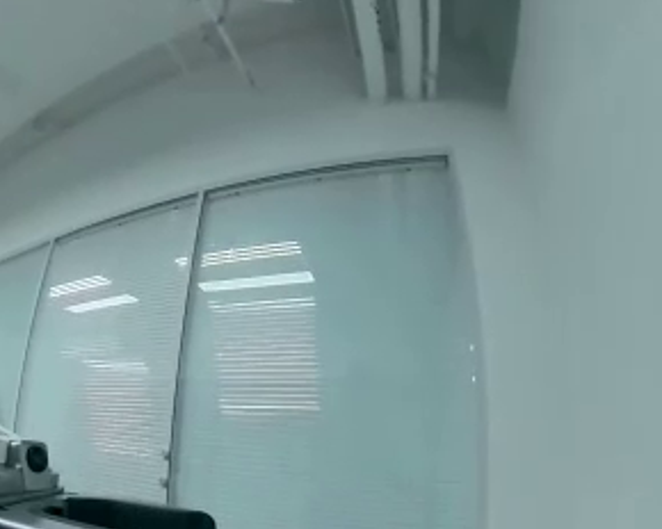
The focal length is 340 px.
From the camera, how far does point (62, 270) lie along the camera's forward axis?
1621 mm

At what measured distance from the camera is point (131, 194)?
67.29 inches

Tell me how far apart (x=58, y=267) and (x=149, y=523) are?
2048mm

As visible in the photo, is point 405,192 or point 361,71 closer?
point 405,192

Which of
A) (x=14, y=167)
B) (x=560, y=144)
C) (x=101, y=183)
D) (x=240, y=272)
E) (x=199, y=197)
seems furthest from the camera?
(x=14, y=167)

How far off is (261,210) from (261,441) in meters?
0.925

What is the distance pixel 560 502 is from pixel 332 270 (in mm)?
1047

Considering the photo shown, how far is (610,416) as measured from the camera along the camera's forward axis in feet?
2.254

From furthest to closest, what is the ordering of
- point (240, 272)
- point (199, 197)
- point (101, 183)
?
point (101, 183) → point (199, 197) → point (240, 272)

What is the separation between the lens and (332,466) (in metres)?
0.927

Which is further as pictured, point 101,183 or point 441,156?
point 101,183

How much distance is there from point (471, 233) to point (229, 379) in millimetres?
987

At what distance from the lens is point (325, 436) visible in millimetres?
977

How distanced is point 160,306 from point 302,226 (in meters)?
0.661

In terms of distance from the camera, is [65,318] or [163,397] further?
[65,318]

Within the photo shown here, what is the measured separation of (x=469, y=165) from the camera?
1369 millimetres

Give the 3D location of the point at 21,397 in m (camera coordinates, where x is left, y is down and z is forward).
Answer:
(1.596, 0.573, 1.289)

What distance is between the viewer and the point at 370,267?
4.085 ft

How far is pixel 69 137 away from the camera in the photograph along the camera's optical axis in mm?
2251

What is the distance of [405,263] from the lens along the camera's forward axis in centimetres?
123.0

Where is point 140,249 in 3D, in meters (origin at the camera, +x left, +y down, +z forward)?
(0.881, -0.109, 1.529)

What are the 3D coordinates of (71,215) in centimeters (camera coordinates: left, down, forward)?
(148.4, -38.0, 178.9)

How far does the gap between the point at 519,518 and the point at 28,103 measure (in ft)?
11.138
